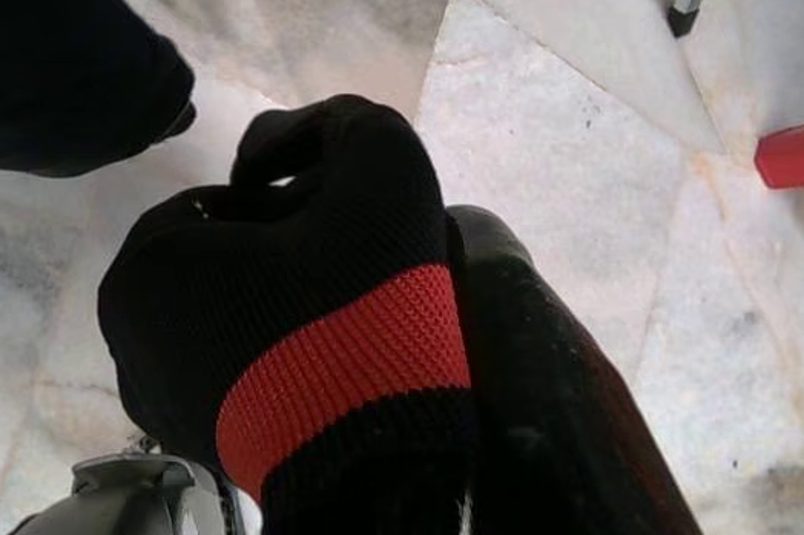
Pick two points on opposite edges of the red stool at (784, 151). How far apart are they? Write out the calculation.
True span ≈ 6.5 cm
Edges: (784, 131), (784, 187)
Span in the image = 187 - 131 = 56 px
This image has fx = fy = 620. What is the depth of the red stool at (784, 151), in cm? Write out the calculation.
Depth = focal length * true span / span in the image = 620 * 6.5 / 56 = 72.0 cm
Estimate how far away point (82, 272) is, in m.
0.578
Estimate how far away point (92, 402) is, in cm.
56.8
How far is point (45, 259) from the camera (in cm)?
57.4
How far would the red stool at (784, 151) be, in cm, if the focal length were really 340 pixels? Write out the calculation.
Depth = focal length * true span / span in the image = 340 * 6.5 / 56 = 39.5 cm
